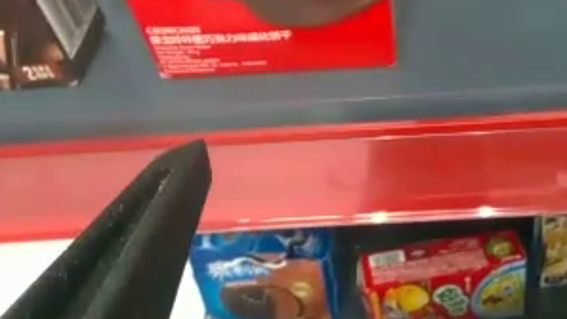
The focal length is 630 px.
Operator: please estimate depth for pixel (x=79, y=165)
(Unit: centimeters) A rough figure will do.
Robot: 24 cm
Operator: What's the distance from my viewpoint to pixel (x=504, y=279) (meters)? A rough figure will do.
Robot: 0.52 m
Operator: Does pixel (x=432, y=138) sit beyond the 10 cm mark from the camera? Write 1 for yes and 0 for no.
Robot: 1
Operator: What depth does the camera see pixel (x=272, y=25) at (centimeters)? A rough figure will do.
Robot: 23 cm
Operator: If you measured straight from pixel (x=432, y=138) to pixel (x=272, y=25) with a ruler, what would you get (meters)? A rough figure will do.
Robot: 0.07 m
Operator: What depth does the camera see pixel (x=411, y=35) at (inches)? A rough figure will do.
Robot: 10 in
